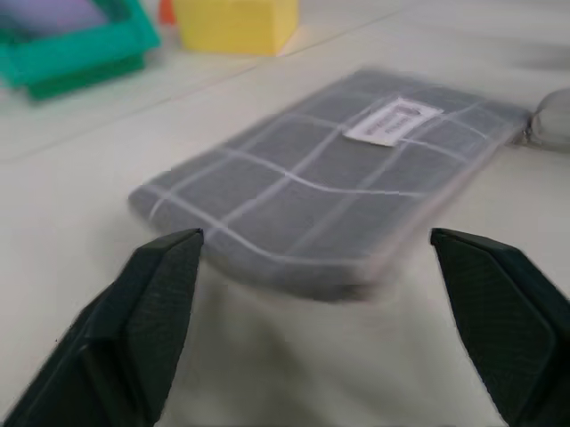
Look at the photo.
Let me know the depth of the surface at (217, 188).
about 0.162 metres
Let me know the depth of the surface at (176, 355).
about 0.078 metres
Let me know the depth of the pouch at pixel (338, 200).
about 0.149 metres
